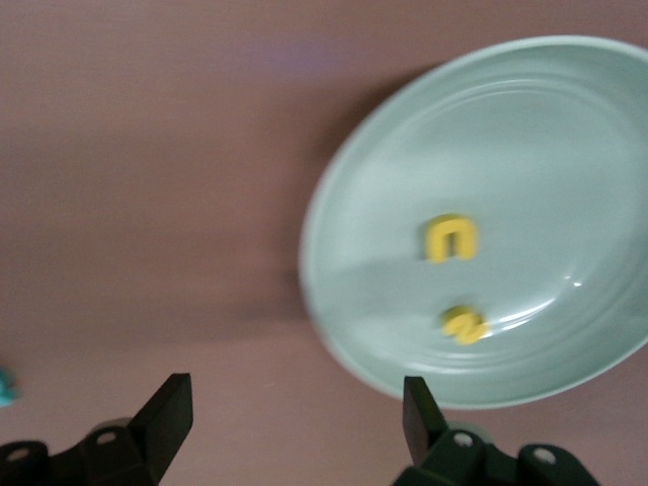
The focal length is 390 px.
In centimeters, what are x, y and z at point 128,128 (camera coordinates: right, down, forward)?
(-9.3, -5.5, 18.3)

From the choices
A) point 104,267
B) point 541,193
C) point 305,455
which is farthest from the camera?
point 305,455

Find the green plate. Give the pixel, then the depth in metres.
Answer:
(527,133), 0.178 metres

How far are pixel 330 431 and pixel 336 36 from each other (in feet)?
0.82

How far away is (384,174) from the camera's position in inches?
7.40

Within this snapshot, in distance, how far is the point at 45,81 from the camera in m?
0.17

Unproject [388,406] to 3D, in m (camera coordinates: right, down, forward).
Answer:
(0.042, 0.111, 0.269)

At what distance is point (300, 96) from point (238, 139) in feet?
0.12

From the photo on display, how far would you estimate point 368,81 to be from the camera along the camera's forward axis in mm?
173

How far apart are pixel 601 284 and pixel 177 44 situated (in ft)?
0.80

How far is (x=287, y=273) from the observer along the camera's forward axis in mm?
219

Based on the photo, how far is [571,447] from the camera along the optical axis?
0.945 ft

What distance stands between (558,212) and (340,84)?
0.13 meters

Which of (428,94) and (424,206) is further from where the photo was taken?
(424,206)

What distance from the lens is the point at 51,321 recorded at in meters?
0.23

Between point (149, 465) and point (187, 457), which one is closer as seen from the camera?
point (149, 465)

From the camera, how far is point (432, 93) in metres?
0.17

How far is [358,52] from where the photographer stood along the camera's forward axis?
167 millimetres
